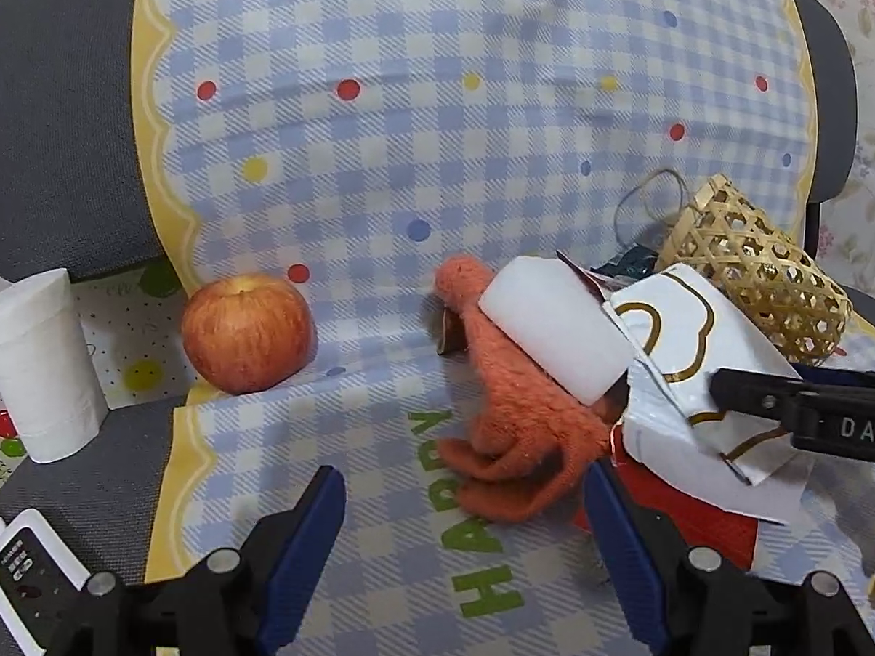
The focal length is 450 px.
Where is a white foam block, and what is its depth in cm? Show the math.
Location: (556, 327)
Edge pixels: (502, 267), (619, 377)
Span in the image = sqrt((619 - 502)^2 + (377 - 267)^2) = 161 px
Physical span: about 7.0 cm
Depth = focal length * physical span / span in the image = 450 * 7.0 / 161 = 19.6 cm
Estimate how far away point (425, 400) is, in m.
0.236
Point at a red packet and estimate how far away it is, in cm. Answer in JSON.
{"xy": [719, 527], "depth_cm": 14.4}
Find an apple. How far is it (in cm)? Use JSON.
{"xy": [247, 334], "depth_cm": 22.5}
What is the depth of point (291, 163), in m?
0.227
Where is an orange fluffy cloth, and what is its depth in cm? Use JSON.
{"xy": [523, 425], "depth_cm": 16.2}
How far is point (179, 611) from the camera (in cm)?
5.7
